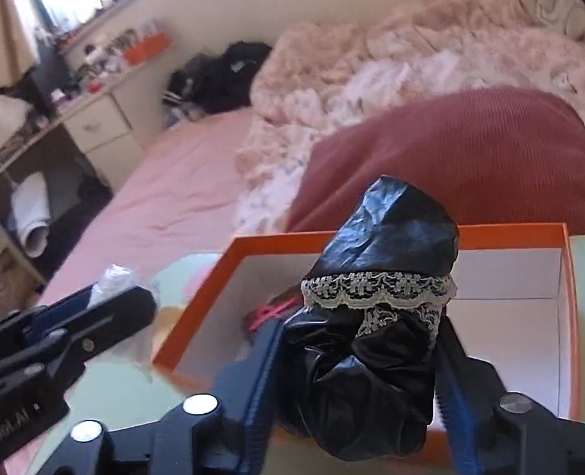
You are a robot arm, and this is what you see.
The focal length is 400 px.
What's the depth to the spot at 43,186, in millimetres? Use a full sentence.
The range from the camera to the spot at 43,186 is 1636 millimetres.
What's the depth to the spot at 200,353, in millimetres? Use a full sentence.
The range from the camera to the spot at 200,353 is 275 millimetres.
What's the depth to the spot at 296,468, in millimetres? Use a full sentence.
The range from the camera to the spot at 296,468 is 213 millimetres.
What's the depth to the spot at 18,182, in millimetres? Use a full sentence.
The range from the camera to the spot at 18,182 is 1679 millimetres.
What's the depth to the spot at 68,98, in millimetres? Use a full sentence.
The range from the camera to the spot at 68,98 is 1519 millimetres.
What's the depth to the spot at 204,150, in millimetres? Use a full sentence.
The range from the camera to the spot at 204,150 is 1136 millimetres.
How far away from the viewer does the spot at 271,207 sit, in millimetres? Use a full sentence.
The estimated depth of the spot at 271,207 from the camera is 557 millimetres.
